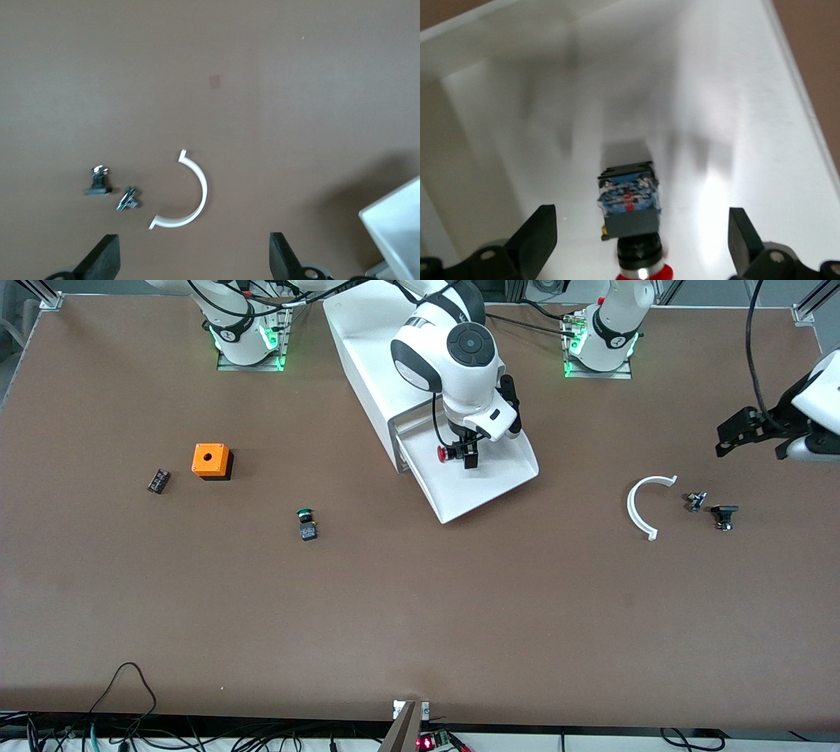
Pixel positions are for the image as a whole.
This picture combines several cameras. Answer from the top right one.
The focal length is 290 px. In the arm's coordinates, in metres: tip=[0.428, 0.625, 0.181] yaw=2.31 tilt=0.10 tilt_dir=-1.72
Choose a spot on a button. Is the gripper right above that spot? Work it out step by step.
Button: pixel (641, 230)
Where the gripper would land: (650, 196)
Error right in the picture ≈ -0.005 m
Error up in the picture ≈ -0.022 m
Picture right, in the arm's axes = (cos(yaw), sin(yaw)) = (cos(2.31), sin(2.31)) = (-0.674, 0.739)
Picture up, in the arm's axes = (-sin(yaw), cos(yaw)) = (-0.739, -0.674)
Move = error right × picture right + error up × picture up = -0.005 × (-0.674, 0.739) + (-0.022) × (-0.739, -0.674) = (0.020, 0.011) m
New position = tip + move = (0.428, 0.625) + (0.020, 0.011) = (0.448, 0.636) m
Length of the move = √(0.020² + 0.011²) = 0.023 m
Lined up (within 0.02 m)? 0.023 ≥ 0.02, so no
